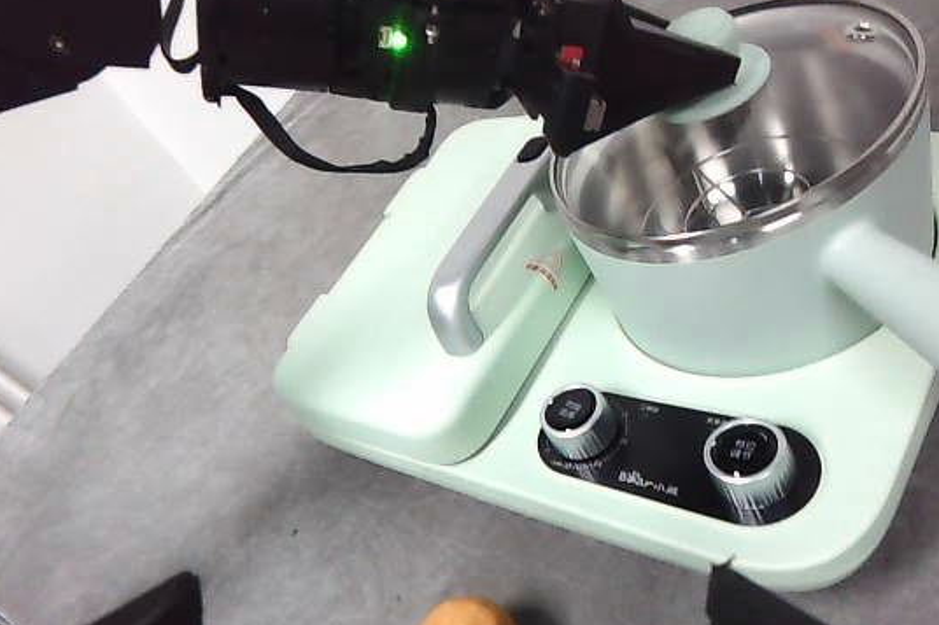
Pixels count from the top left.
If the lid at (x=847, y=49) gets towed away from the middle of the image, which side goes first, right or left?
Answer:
right
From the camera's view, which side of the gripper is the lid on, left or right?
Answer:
right
